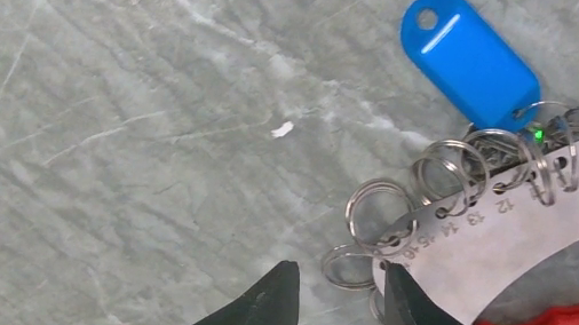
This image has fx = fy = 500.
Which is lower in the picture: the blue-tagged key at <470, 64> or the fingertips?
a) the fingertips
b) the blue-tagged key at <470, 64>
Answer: a)
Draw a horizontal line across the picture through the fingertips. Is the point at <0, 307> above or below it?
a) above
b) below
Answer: b)
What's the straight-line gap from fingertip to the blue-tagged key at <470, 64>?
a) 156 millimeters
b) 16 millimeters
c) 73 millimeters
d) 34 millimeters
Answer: c)
